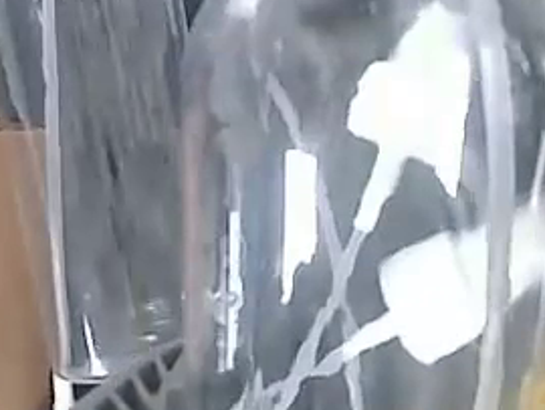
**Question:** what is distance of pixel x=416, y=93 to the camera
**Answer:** 10.8 centimetres.

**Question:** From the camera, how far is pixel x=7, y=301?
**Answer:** 21.3 centimetres.

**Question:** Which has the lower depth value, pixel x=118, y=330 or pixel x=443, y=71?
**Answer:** Pixel x=443, y=71.

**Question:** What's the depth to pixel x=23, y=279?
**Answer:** 21.9 centimetres.

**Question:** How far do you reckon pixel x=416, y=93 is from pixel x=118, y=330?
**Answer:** 10.3 centimetres.

